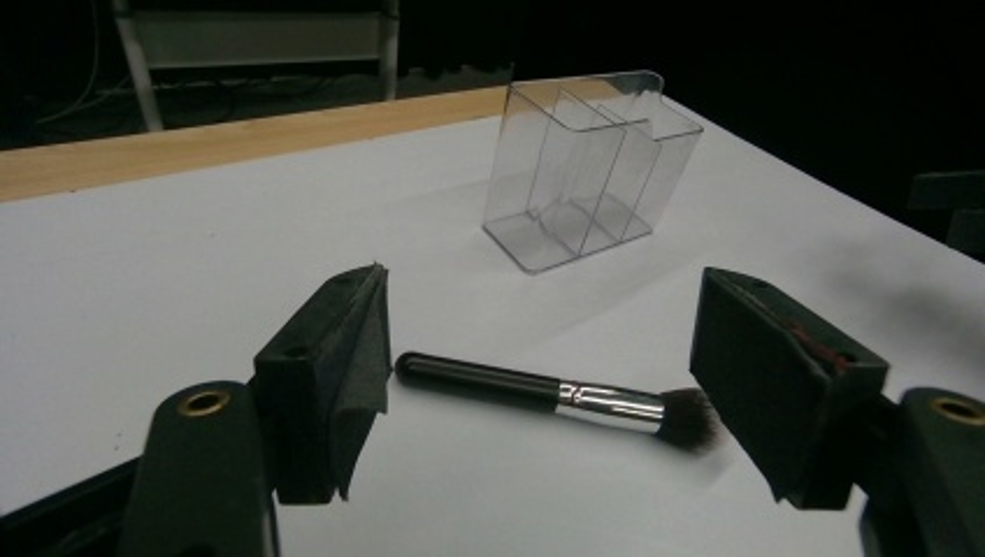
Could a parallel gripper set to 200 mm close around the organiser? Format: JSON
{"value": true}

Distance from the brush handle @ (x=491, y=384) to the makeup brush @ (x=672, y=414) in mm? No need to be exact. Format: JSON
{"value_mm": 88}

Please tell me the depth of the makeup brush as seen from the camera. (Unit: mm) No need to be exact. Format: JSON
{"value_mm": 241}

distance camera the chrome ferrule
(Unit: mm) No need to be exact. Format: JSON
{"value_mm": 240}

